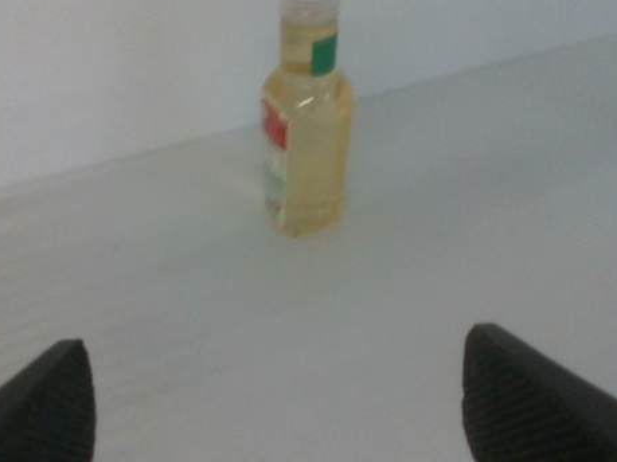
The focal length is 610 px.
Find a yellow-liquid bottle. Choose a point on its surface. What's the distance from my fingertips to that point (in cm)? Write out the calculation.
Where the fingertips would meet: at (284, 379), depth ~ 11.9 cm
Yellow-liquid bottle: at (308, 97), depth ~ 43.9 cm
Forward = object depth - fingertip depth = 43.9 - 11.9 = 32.0 cm
Right of the fingertips ~ 2.8 cm
Down from the fingertips ~ -12.0 cm
Distance = sqrt(forward**2 + right**2 + down**2) = sqrt(32.0**2 + 2.8**2 + (-12.0)**2) = 34.3 cm
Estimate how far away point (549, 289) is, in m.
0.495
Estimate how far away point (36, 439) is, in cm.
9.1
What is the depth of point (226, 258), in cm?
52.8
